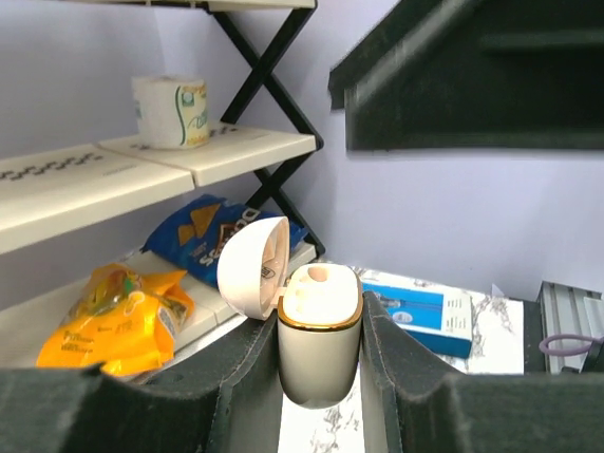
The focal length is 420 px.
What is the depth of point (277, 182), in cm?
76.8
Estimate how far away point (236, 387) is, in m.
0.074
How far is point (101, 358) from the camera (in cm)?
44.7
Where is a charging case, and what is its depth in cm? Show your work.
Location: (320, 303)
Opposite edges: (249, 224), (352, 382)
Size in the image = sqrt((352 - 249)^2 + (382 - 224)^2) = 189 px
Actual size ≈ 5.1 cm
Depth = focal length * actual size / size in the image = 420 * 5.1 / 189 = 11.3 cm
